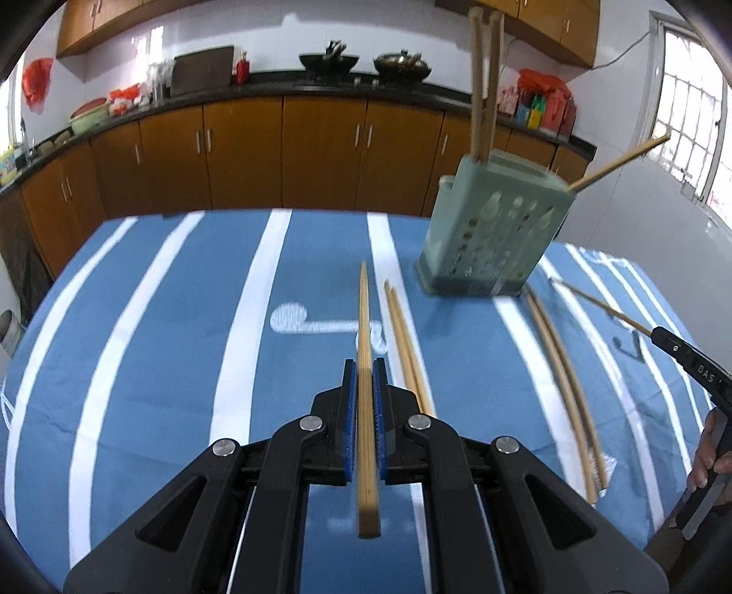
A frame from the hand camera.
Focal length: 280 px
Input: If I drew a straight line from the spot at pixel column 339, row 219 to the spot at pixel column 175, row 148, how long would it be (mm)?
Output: 1242
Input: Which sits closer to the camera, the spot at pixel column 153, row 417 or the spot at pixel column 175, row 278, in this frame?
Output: spot at pixel column 153, row 417
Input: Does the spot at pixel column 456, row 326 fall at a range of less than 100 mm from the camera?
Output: no
